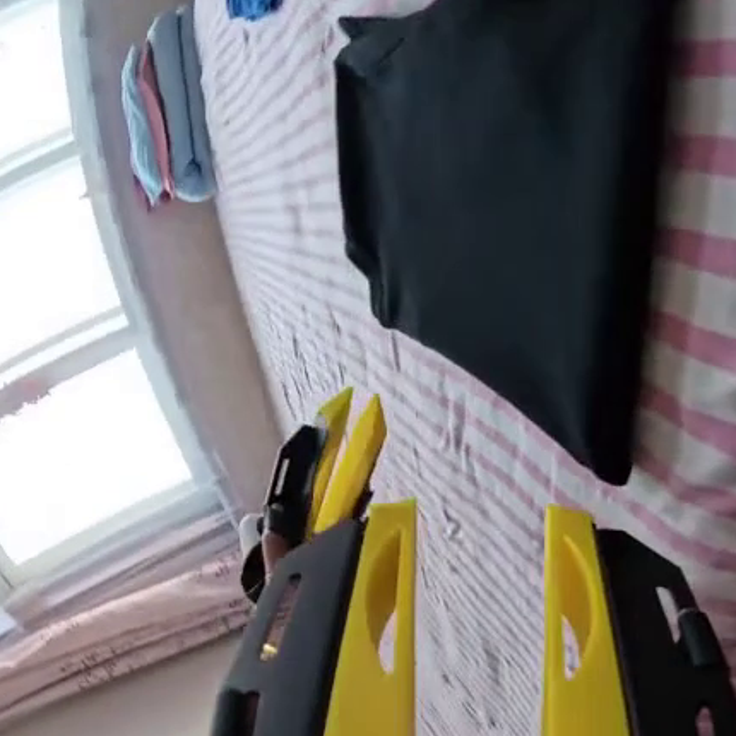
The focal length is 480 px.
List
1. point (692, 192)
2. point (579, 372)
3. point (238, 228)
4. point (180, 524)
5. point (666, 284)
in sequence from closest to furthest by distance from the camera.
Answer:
point (692, 192) → point (666, 284) → point (579, 372) → point (238, 228) → point (180, 524)

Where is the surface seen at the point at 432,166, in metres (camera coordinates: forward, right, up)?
(0.303, 0.035, 0.130)

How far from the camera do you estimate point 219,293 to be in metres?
2.05

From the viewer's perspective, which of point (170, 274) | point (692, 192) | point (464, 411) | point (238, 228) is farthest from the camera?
point (170, 274)

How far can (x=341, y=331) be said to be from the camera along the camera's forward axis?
0.74m

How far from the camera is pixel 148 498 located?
94.94 inches

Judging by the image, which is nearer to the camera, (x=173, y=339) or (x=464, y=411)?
(x=464, y=411)

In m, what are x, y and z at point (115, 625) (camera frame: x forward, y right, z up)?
(1.985, -1.297, -1.119)

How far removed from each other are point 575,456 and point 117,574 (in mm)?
2597

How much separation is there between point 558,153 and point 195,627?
8.358 feet

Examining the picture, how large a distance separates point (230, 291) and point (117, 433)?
90.1 cm

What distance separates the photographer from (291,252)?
89.4 cm

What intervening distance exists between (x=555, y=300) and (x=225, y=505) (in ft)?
7.59

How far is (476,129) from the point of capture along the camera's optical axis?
0.24m

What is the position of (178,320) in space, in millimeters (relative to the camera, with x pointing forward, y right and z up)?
(2031, -796, 226)

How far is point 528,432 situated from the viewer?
0.33 meters

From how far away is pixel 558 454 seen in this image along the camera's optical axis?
29.3 centimetres

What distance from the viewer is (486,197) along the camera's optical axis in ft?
0.84

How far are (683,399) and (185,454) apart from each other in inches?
95.11

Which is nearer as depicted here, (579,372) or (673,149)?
(673,149)

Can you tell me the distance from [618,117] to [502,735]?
0.95 m

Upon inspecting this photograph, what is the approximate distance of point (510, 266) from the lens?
9.88 inches

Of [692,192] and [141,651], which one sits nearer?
[692,192]
